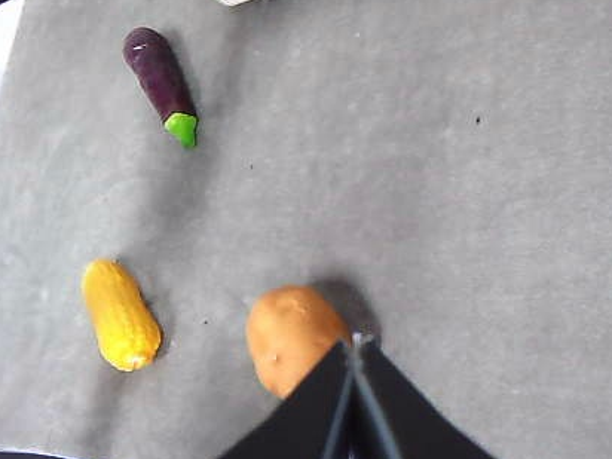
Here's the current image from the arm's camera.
Prompt: closer to camera: point (257, 220) or the potato at (284, 336)?
Response: the potato at (284, 336)

Prompt: How far does the camera sit from point (471, 401)? Round it. Don't use digits.
Response: thirty-nine centimetres

Prompt: Identify whichever of point (465, 28) and point (597, 161) lies farther from the camera.
Response: point (465, 28)

Prompt: Could you estimate how far point (67, 282) is from the camera? Round it. Don't use digits.
Response: seventy-two centimetres

Prompt: Which is farther away in this picture, point (248, 77) or point (444, 268)?
Response: point (248, 77)

Prompt: What's the length of the vector from point (257, 220) to point (465, 28)? Round it. Don't use digits.
Response: twenty-two centimetres

